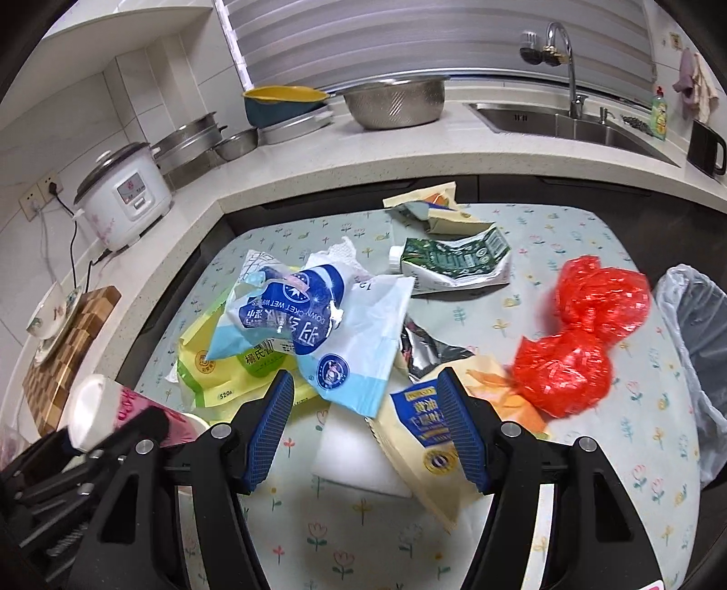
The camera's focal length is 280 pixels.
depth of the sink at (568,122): 580 mm
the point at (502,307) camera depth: 251 mm
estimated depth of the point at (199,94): 741 mm
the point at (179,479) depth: 59 mm
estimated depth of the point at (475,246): 285 mm
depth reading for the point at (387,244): 360 mm
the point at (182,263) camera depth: 416 mm
